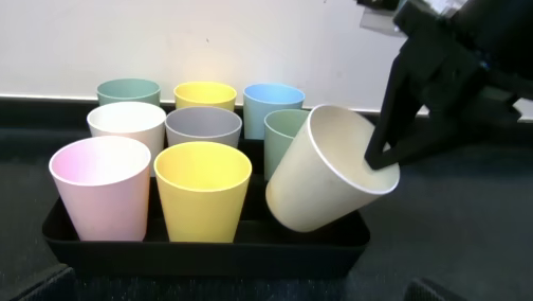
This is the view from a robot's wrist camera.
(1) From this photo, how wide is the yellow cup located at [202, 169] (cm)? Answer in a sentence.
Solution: For the yellow cup located at [202, 169], the width is 6.3 cm.
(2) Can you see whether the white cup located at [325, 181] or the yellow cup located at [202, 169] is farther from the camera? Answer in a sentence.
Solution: Between the yellow cup located at [202, 169] and the white cup located at [325, 181], the one that lies farther from the camera is the yellow cup.
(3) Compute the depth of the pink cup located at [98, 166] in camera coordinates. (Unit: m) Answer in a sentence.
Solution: Along the camera's viewing axis, the pink cup located at [98, 166] is 0.285 m out.
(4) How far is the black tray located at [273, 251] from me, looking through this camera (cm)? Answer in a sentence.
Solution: The distance from the camera to the black tray located at [273, 251] is 25.8 cm.
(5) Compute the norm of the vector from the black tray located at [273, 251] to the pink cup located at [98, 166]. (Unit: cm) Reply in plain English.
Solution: Straight-line distance, the black tray located at [273, 251] to the pink cup located at [98, 166]: 15.8 cm.
